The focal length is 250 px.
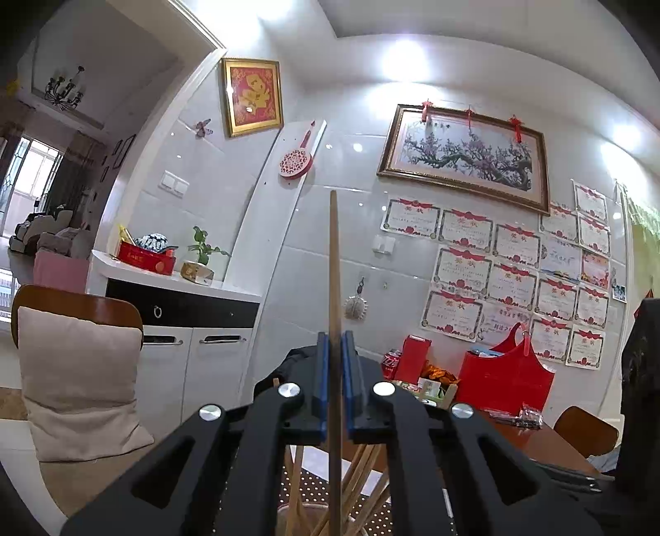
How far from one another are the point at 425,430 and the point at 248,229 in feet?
5.28

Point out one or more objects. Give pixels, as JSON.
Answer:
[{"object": "wooden chopstick", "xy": [334, 297]}, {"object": "pink cup", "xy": [309, 516]}]

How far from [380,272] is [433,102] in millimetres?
1206

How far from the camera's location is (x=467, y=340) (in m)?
1.02

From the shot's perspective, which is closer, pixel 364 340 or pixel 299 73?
pixel 364 340

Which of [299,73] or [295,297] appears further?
[299,73]

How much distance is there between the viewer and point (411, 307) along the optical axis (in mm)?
1147

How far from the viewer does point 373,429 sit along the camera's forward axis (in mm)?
66

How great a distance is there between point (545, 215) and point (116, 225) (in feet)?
6.77

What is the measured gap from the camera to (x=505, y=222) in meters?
1.04

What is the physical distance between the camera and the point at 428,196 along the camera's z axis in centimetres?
120.6

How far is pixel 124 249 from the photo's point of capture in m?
0.75

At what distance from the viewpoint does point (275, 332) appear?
4.511ft

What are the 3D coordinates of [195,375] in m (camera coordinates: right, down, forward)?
(-0.655, 0.477, 1.024)

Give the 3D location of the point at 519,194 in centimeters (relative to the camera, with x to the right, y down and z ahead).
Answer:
(97.8, -42.4, 101.5)

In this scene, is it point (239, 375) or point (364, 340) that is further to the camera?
point (239, 375)

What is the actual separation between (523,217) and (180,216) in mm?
1766

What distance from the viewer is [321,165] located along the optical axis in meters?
1.47
